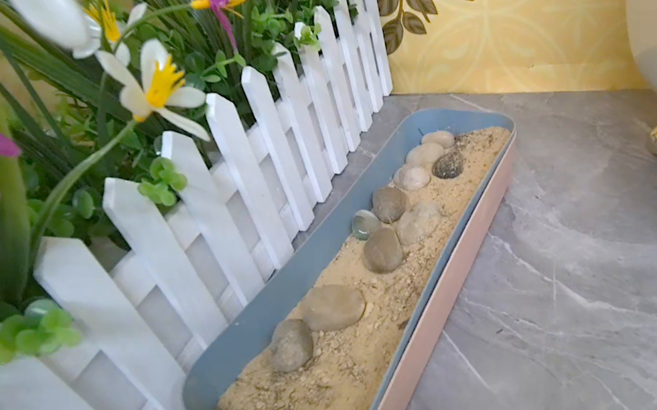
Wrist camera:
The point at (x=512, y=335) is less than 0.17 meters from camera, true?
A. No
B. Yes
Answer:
A
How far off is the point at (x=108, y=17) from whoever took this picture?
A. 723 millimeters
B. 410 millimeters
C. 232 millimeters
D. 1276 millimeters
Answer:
C
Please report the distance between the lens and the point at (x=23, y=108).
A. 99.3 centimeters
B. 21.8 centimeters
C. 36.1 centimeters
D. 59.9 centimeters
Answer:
B
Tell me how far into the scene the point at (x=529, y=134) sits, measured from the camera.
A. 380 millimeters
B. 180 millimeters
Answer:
A
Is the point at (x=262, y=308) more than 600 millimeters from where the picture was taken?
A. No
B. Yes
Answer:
A
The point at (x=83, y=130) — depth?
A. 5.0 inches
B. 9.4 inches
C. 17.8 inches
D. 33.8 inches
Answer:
B
